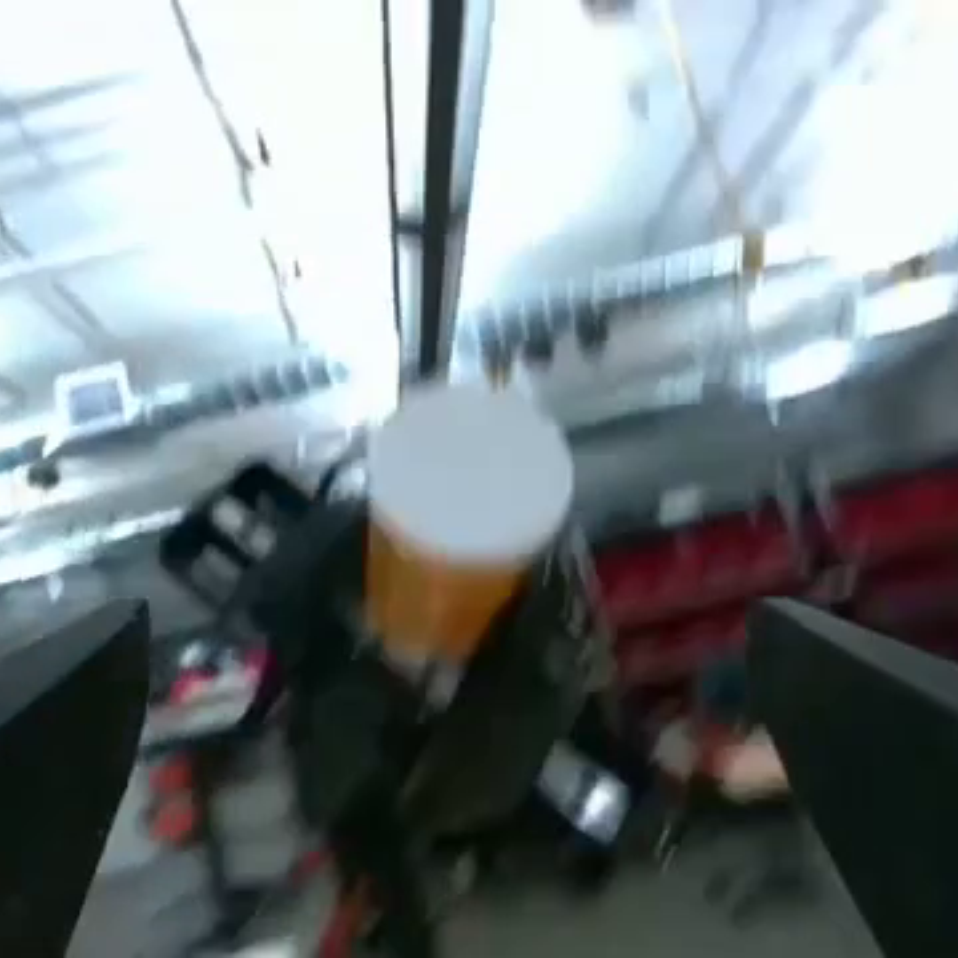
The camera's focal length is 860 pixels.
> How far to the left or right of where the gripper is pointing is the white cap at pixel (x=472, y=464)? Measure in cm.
1.3 right
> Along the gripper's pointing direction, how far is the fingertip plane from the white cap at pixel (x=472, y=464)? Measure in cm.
8.2
